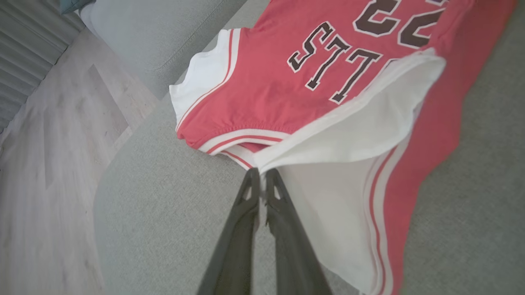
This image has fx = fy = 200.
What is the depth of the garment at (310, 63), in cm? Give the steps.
Physical span ≈ 32.8 cm
Edge pixels: (171, 97), (456, 28)
Apparent span = √((456 - 171)² + (97 - 28)²) = 293 px
Depth = focal length × physical span / apparent span = 200 × 32.8 / 293 = 22.4 cm
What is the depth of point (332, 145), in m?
0.11
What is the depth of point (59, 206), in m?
1.08
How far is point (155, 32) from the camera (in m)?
0.48
